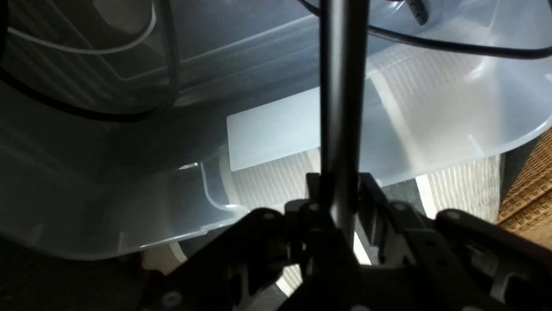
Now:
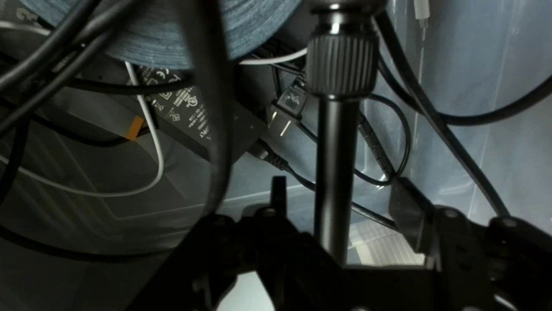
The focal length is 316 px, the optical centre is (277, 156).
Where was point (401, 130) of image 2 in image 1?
out of view
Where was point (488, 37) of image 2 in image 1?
out of view
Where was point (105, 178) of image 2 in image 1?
[99, 31]
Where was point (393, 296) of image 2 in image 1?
on the gripper
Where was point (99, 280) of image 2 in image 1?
[122, 142]
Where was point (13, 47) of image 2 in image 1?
out of view
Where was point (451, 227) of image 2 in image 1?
on the gripper
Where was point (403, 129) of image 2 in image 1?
out of view
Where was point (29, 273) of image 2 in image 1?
[54, 135]
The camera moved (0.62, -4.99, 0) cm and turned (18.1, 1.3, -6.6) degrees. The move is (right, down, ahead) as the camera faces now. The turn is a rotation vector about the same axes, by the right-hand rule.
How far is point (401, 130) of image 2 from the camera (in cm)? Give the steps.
In image 1: out of view, so can't triangulate
Depth by eye: about 25.8 cm
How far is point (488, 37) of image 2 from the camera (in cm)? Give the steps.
In image 1: out of view, so can't triangulate
Depth by eye: about 22.3 cm
